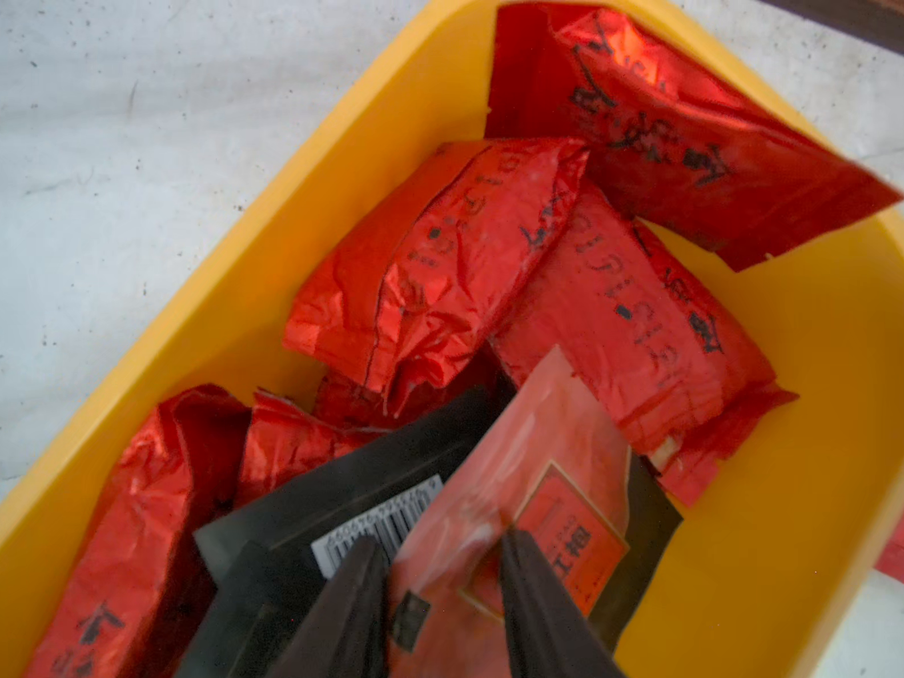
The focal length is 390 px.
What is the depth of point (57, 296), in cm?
14.4
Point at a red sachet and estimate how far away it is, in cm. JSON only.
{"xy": [699, 165], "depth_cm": 10.7}
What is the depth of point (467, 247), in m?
0.094
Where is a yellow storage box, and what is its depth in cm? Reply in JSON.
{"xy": [779, 541], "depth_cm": 10.4}
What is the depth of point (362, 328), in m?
0.102
